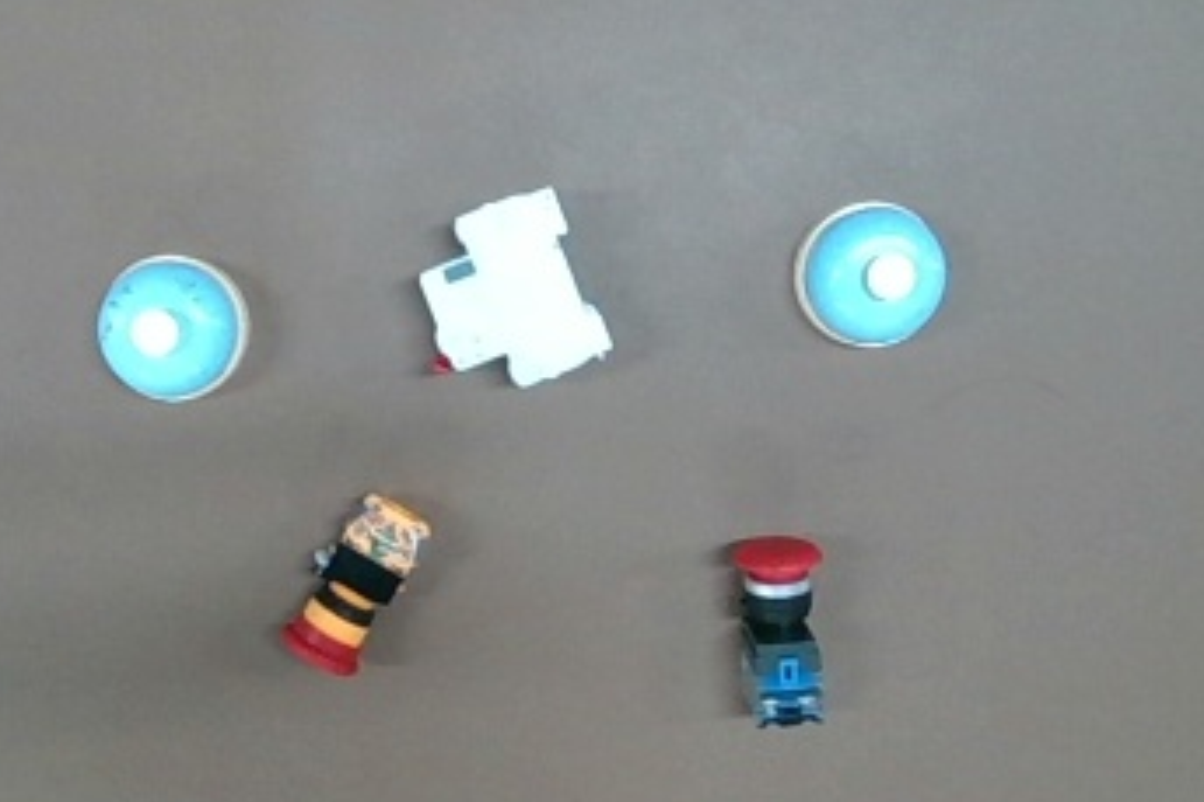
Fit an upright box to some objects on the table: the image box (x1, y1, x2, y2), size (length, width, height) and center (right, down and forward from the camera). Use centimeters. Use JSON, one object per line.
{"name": "blue round cup", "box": [98, 256, 248, 403], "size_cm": [6.0, 5.7, 4.1], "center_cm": [-18.1, -3.2, 57.5]}
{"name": "small toy figurine", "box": [732, 536, 822, 728], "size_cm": [7.8, 3.3, 3.8], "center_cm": [7.6, 9.9, 60.9]}

